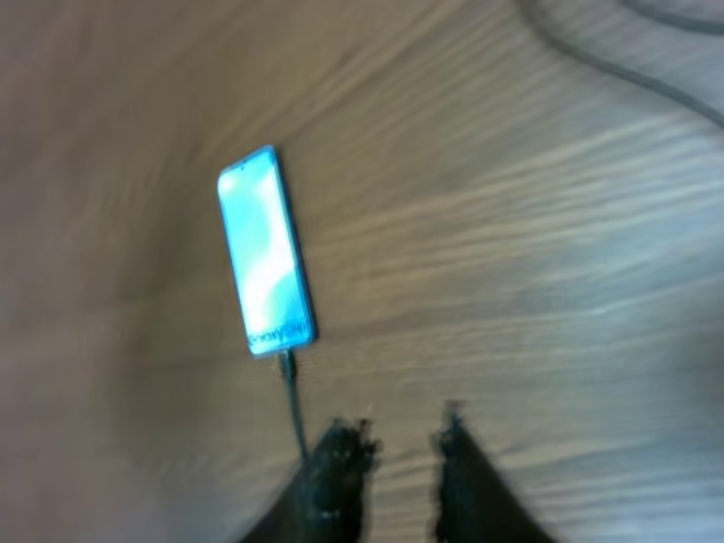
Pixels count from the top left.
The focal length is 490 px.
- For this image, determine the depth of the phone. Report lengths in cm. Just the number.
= 40.2
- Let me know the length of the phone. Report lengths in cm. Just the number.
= 16.1
